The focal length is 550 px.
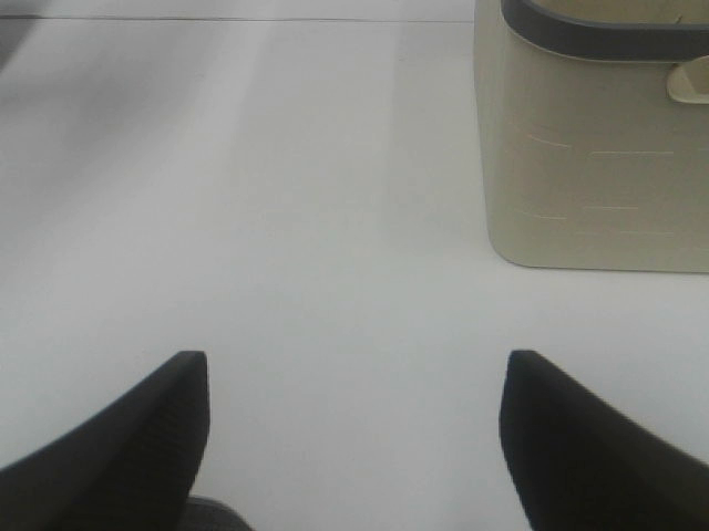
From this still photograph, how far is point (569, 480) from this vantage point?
0.295 ft

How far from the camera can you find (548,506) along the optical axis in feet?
0.322

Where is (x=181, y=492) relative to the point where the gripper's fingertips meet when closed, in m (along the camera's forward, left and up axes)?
(-0.016, 0.033, -0.015)

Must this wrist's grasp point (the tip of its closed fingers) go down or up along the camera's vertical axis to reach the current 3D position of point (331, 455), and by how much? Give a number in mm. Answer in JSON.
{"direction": "down", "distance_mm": 96}

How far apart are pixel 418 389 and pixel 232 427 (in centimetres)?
12.2

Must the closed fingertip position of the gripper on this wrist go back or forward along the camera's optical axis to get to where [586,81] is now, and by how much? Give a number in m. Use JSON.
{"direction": "forward", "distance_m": 0.169}

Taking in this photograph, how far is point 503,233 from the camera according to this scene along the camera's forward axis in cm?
41.7

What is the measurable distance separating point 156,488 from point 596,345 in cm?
35.3

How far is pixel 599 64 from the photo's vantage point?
0.917ft

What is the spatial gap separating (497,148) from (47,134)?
17.83 inches

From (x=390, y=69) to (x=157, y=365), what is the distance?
0.409 m

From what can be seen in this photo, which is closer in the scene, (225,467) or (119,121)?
(225,467)

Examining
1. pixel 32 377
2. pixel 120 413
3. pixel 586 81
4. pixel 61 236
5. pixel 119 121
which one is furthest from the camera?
pixel 119 121

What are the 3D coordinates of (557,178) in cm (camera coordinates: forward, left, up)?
(35.1, -12.8, 4.3)

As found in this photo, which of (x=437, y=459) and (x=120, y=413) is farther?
(x=437, y=459)

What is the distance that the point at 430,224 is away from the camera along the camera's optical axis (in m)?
0.466

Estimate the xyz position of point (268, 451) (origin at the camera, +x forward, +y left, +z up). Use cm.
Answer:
(34.3, 5.3, -12.7)

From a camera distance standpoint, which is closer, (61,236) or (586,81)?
(586,81)

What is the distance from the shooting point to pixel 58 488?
68 millimetres

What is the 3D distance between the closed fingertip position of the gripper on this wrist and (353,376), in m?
0.260

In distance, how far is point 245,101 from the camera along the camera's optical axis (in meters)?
0.592

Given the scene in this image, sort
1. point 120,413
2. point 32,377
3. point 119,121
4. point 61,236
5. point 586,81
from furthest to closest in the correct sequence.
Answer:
point 119,121 > point 61,236 > point 32,377 > point 586,81 > point 120,413

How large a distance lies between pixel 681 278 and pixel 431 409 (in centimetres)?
22.0

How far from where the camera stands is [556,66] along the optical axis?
0.935 ft

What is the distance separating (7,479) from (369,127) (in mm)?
511

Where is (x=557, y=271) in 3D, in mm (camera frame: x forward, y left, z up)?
(428, -156, -19)

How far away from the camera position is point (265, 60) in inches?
25.48
